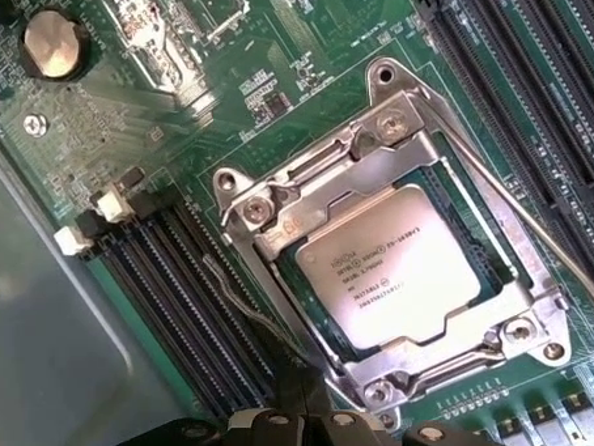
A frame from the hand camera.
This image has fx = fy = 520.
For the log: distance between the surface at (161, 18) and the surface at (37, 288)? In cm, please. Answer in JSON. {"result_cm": 9}
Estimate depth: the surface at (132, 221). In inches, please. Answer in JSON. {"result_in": 6}
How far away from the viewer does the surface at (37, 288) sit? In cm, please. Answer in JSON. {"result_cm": 16}
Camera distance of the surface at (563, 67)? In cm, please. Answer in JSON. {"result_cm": 13}
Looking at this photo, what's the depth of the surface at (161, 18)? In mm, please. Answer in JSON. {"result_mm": 153}
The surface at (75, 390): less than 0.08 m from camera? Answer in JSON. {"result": false}
